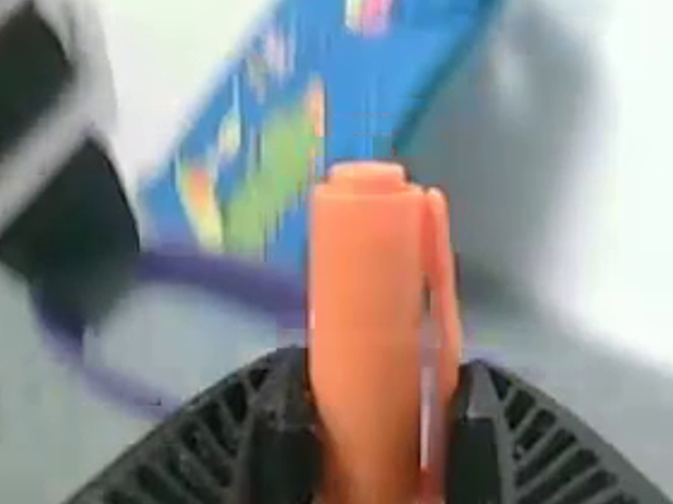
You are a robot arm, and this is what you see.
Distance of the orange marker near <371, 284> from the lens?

Around 12.2 centimetres.

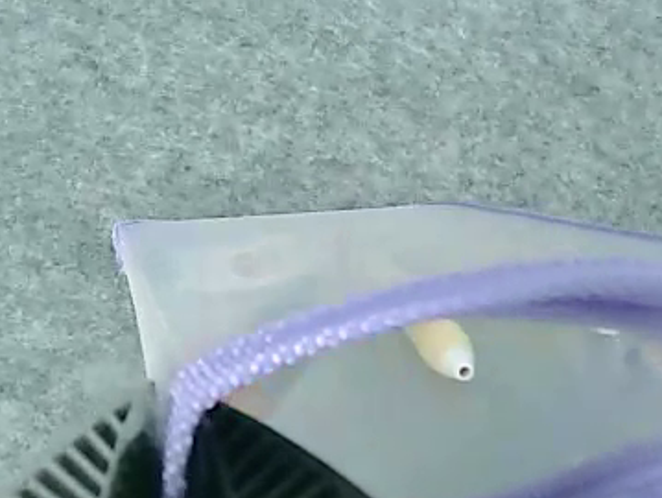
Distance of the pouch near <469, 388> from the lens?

Around 28.2 centimetres.

